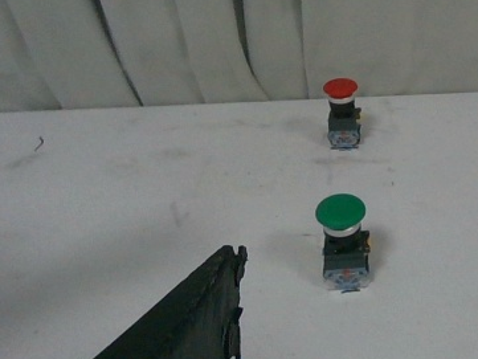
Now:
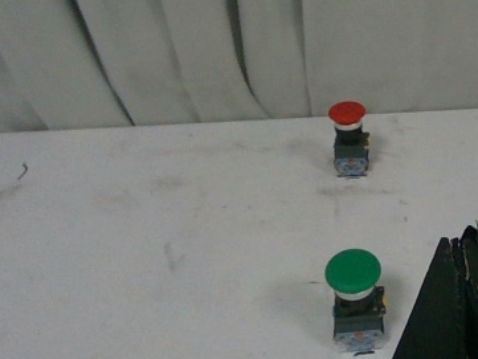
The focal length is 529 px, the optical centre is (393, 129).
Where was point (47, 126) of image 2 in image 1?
[61, 105]
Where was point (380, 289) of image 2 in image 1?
[366, 233]
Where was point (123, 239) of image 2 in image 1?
[133, 199]
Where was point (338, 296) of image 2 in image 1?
[327, 233]
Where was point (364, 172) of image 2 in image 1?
[356, 145]
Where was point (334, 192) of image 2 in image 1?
[327, 162]
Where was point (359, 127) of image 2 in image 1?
[351, 102]
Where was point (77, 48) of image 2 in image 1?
[93, 30]
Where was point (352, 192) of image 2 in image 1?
[344, 162]
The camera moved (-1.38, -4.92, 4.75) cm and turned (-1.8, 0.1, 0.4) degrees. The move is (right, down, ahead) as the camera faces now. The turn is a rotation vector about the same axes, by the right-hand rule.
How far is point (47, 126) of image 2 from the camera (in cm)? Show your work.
In image 1: (61, 105)
Lens distortion: small
Corrected for the turn = (61, 105) rotated by (1.8, -0.1, -0.4) degrees = (59, 91)
Disparity in y = 91 − 126 = -35 px
Pixels from centre = 91 − 129 = -38 px
Depth = (focal length × move down − pixels from centre × move ahead) / disparity = (529 × (-4.92) − (-38) × 4.75) / (-35) = (-2602.68 − (-180.5)) / (-35) = -2422.18 / (-35) = 69.2 cm
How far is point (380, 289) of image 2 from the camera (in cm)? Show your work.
In image 1: (366, 233)
Lens distortion: small
Corrected for the turn = (366, 233) rotated by (1.8, -0.1, -0.4) degrees = (366, 216)
Disparity in y = 216 − 289 = -73 px
Pixels from centre = 216 − 129 = 87 px
Depth = (focal length × move down − pixels from centre × move ahead) / disparity = (529 × (-4.92) − 87 × 4.75) / (-73) = (-2602.68 − 413.25) / (-73) = -3015.93 / (-73) = 41.3 cm
